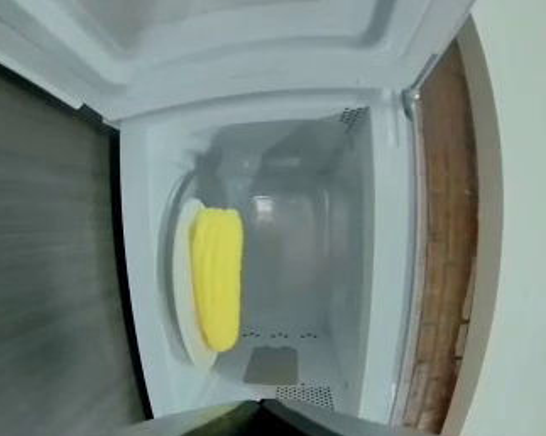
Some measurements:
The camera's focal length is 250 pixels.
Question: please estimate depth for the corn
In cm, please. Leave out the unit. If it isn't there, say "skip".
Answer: 23.4

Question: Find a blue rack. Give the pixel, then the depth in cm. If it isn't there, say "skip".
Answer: skip

